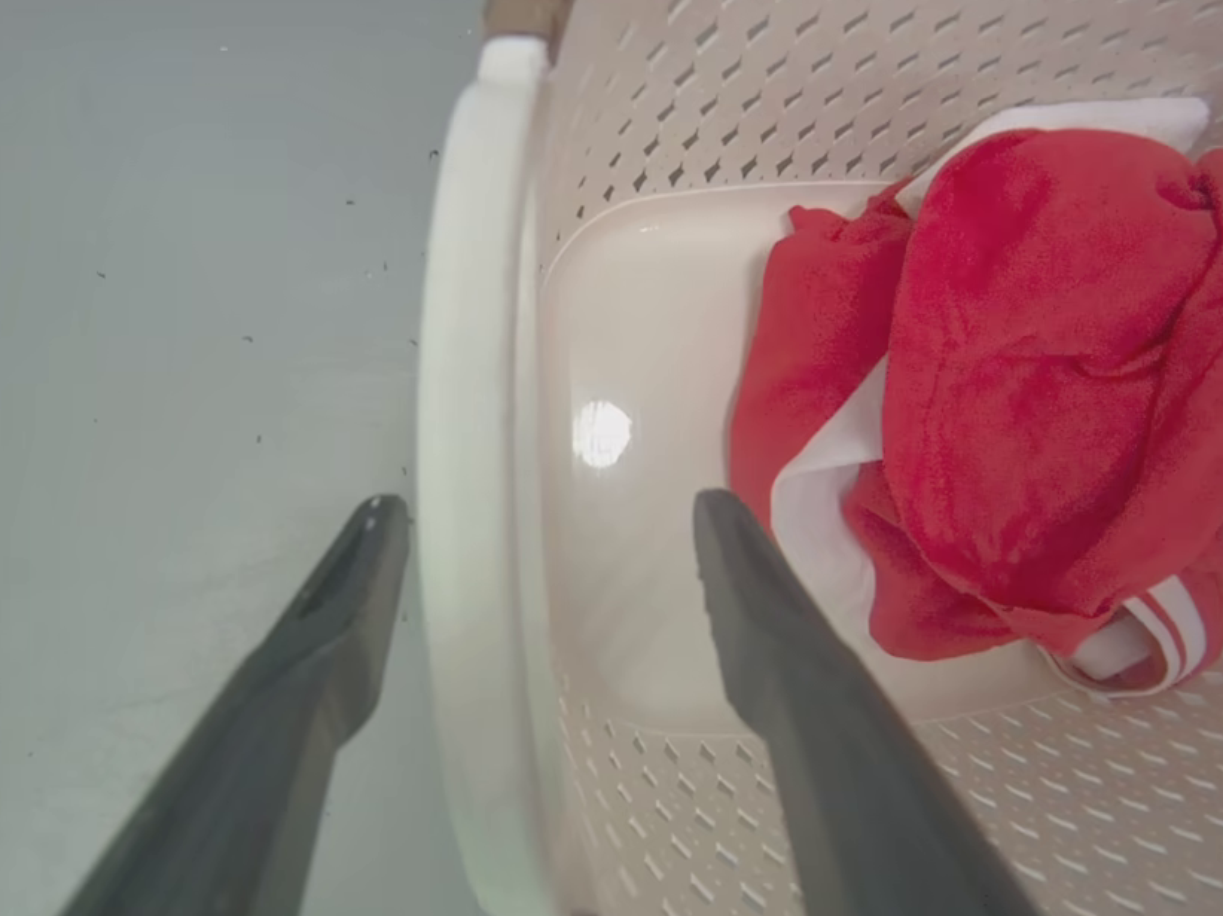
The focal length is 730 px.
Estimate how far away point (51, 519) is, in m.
0.25
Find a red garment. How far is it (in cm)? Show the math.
Location: (1118, 299)
Edge pixels: (1031, 638), (1105, 132)
Span in the image = sqrt((1105 - 1031)^2 + (638 - 132)^2) = 511 px
True span ≈ 13.6 cm
Distance from the camera = focal length * true span / span in the image = 730 * 13.6 / 511 = 19.4 cm
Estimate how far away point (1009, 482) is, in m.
0.20
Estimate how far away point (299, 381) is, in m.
0.26
